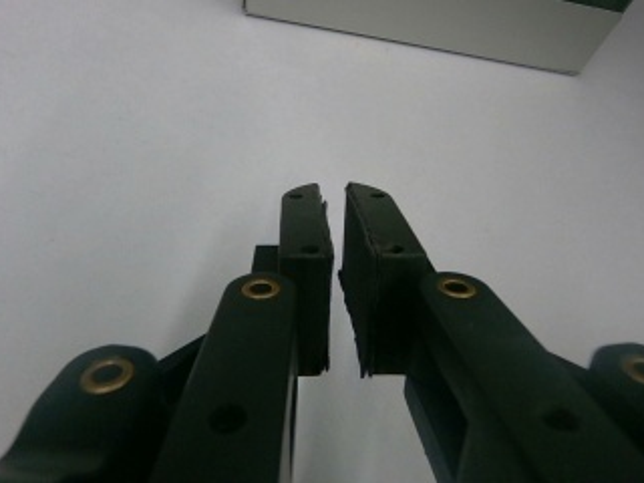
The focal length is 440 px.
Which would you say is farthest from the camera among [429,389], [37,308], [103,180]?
[103,180]

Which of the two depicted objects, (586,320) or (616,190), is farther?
(616,190)

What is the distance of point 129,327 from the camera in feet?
0.383

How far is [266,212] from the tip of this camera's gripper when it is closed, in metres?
0.040

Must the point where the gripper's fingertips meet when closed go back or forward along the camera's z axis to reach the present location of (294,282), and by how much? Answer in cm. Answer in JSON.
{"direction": "back", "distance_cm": 2.7}

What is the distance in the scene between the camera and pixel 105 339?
11.4 centimetres

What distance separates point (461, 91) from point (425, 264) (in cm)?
13.9

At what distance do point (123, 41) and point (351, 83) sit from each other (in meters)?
0.089

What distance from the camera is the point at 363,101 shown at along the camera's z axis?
17.6 cm

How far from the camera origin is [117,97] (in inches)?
5.89

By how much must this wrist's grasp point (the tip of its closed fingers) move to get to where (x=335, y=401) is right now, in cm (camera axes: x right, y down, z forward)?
(0.3, 4.9, 1.3)

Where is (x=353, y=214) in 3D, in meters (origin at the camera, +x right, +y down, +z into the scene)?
(0.007, -0.006, 0.096)

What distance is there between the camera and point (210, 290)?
4.98 inches

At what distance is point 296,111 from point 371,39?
59 millimetres

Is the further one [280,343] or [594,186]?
[594,186]

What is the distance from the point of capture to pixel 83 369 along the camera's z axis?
0.191ft

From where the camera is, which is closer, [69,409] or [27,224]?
[69,409]

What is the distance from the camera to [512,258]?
157 mm

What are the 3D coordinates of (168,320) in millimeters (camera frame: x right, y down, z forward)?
(-43, 22, 120)

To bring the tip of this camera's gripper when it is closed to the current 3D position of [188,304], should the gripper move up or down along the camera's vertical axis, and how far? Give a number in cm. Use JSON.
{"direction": "down", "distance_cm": 2.3}

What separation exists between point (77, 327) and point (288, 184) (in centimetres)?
7.8

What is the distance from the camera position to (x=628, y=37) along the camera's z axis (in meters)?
0.240

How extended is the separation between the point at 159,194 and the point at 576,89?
0.195m

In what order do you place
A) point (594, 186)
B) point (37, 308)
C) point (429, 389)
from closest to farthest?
point (429, 389) → point (37, 308) → point (594, 186)

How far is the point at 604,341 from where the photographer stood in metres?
0.150

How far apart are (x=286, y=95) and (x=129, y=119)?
0.058m

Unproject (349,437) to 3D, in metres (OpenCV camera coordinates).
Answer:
(0.007, 0.053, 0.117)
